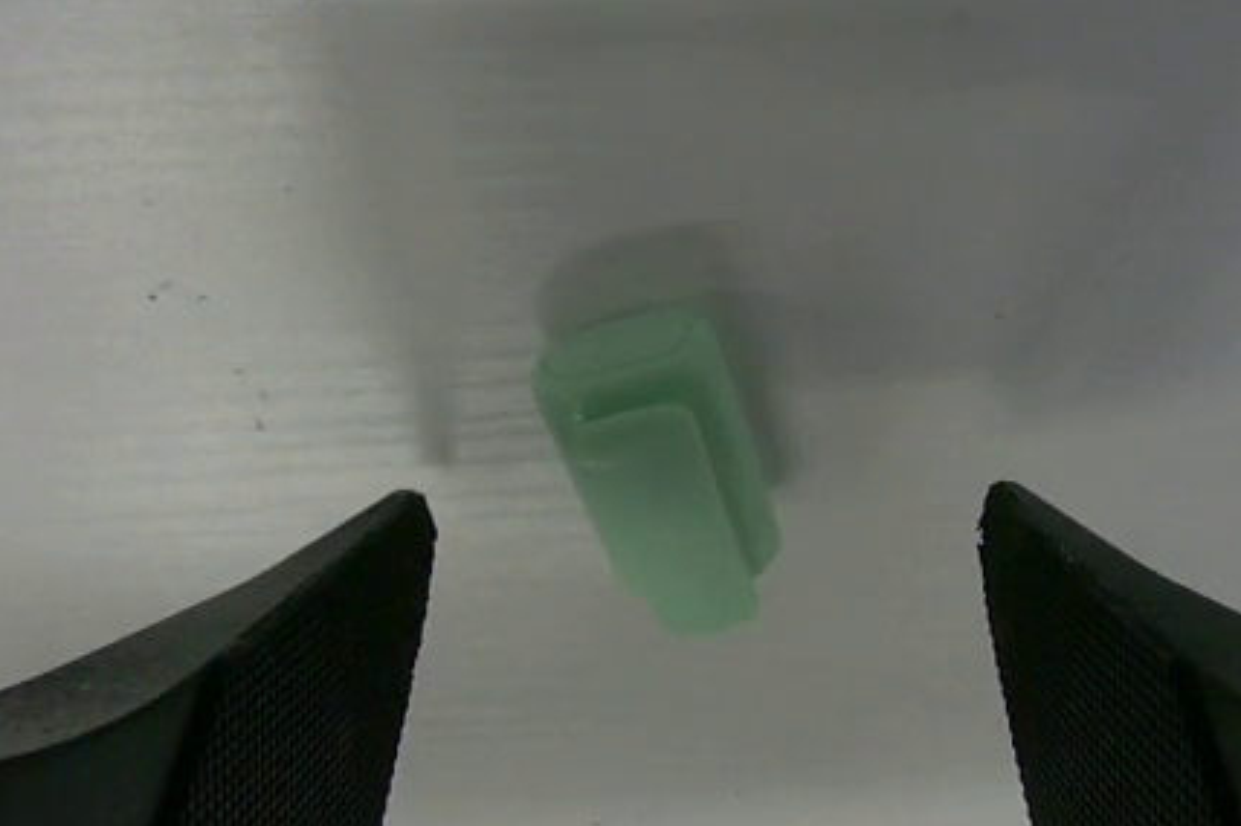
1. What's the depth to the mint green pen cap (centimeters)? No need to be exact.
From the lens, the mint green pen cap is about 14 centimetres away.
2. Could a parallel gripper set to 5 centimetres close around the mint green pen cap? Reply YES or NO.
YES
